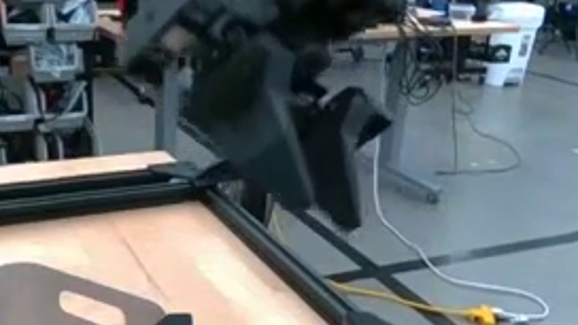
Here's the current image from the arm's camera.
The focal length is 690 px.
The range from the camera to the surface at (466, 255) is 2.8 metres.
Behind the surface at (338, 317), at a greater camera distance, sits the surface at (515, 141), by 3.8 metres.
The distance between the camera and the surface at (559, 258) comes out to 2.9 metres.
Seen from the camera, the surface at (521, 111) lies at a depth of 5.1 metres.
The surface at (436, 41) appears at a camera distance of 3.4 metres.
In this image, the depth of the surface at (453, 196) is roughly 3.4 metres.
